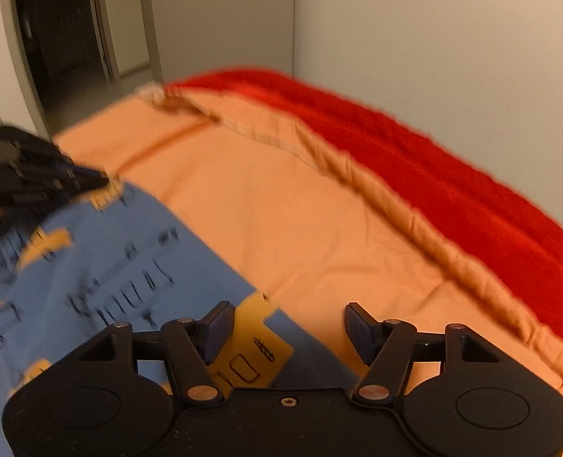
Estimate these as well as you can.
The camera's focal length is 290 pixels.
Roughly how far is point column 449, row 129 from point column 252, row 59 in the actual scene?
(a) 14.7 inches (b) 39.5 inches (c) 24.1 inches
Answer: b
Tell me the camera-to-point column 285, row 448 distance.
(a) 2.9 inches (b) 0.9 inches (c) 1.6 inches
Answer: c
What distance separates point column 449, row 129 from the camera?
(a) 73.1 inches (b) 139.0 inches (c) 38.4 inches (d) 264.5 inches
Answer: c
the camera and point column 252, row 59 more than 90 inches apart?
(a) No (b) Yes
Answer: a
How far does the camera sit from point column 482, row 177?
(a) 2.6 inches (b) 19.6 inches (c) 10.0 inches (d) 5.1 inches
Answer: c
